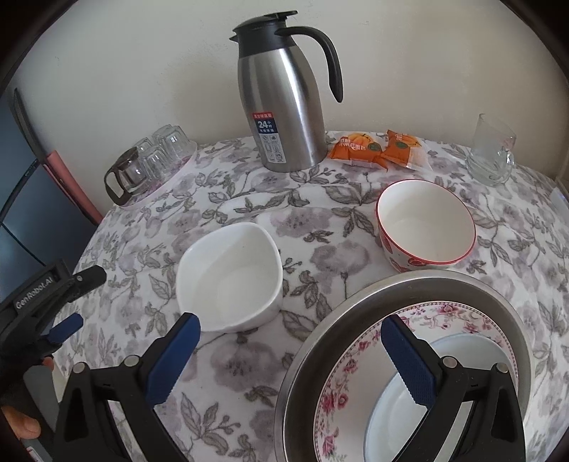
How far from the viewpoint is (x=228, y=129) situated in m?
0.504

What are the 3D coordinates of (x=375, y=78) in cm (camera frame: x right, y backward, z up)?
(17.7, -31.7, 35.1)

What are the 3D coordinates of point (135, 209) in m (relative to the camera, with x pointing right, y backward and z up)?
(-0.375, -0.435, 0.103)

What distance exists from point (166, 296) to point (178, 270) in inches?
3.66

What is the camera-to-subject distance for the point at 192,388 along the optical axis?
0.643 ft

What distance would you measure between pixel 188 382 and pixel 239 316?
0.345 feet

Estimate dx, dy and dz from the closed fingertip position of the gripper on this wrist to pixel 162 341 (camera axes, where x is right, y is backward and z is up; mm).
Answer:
(-54, 54, -2)

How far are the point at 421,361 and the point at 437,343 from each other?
0.119 meters

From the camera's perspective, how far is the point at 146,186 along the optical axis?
44.5cm

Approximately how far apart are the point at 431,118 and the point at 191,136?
63.5 centimetres

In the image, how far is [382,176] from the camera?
1.021ft

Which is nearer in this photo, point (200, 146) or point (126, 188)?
point (126, 188)

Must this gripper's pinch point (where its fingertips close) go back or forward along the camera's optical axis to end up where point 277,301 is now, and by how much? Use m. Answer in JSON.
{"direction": "forward", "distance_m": 0.068}

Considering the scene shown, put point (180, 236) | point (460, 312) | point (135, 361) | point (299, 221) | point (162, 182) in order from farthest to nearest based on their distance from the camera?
point (162, 182) > point (180, 236) > point (299, 221) > point (460, 312) > point (135, 361)

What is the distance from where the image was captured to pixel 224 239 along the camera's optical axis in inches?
9.37

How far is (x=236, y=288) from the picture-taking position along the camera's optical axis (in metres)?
0.259

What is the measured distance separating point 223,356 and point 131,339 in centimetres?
16.6

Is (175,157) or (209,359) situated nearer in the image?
(209,359)

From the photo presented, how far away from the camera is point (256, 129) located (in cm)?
31.3

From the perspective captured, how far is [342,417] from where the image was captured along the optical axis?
0.429 feet

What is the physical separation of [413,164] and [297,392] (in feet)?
1.131

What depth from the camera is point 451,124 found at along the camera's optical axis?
0.331 m

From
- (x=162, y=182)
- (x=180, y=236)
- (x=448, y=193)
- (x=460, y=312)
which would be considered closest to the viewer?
(x=460, y=312)

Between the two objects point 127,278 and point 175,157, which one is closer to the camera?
point 127,278

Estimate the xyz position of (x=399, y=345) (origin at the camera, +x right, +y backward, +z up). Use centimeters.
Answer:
(5.0, -8.4, -4.3)

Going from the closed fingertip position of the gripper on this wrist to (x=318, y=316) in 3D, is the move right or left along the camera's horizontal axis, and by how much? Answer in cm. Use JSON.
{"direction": "right", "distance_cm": 3.0}

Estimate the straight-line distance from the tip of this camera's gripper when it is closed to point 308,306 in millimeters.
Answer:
104
